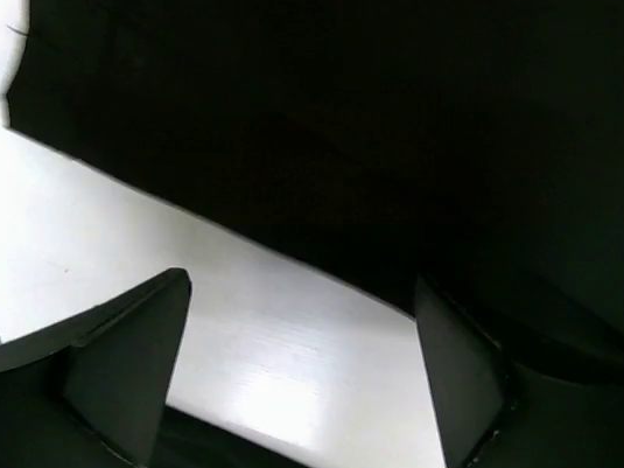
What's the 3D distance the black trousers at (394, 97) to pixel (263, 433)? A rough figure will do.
~8 inches
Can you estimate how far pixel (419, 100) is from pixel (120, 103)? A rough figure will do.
roughly 3 inches
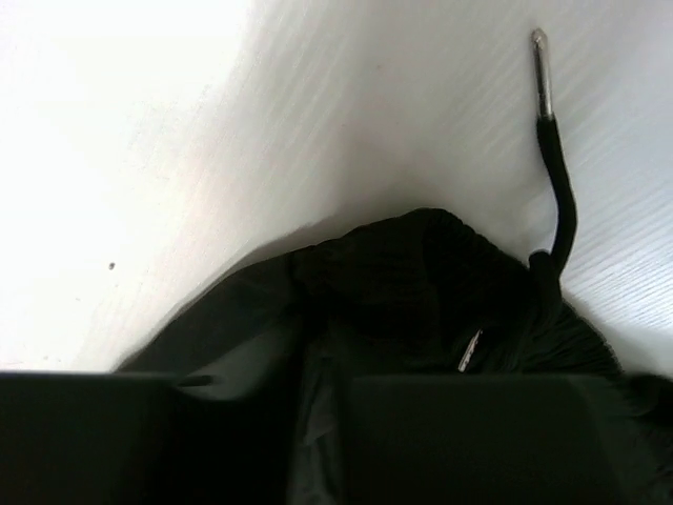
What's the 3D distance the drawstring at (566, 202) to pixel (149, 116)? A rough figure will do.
~4 inches
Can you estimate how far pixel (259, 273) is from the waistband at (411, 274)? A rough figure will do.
roughly 2 inches
